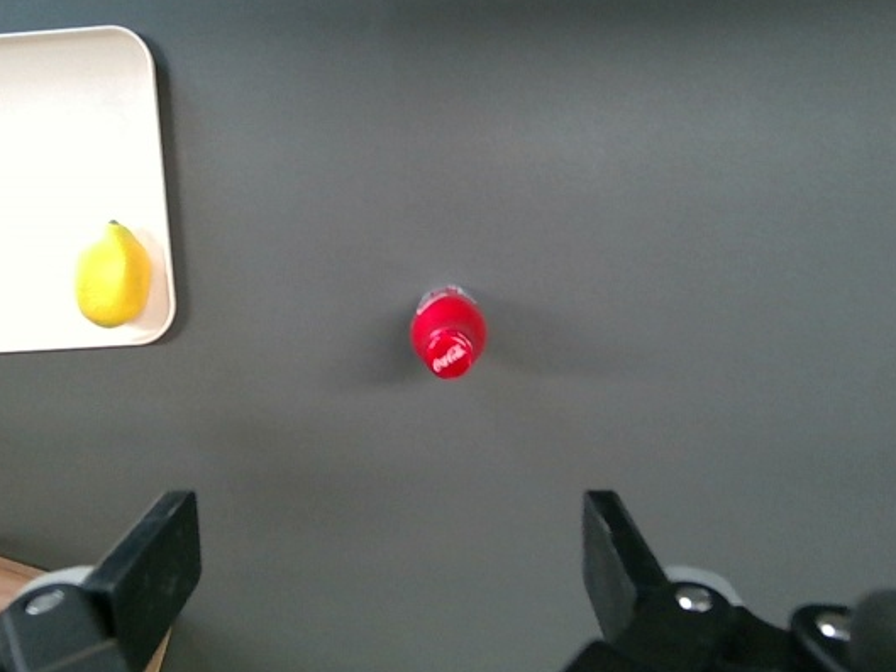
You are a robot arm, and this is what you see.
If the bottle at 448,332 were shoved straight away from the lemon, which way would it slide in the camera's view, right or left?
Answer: Right.
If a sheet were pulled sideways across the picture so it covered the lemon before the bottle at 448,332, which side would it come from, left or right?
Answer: Left.
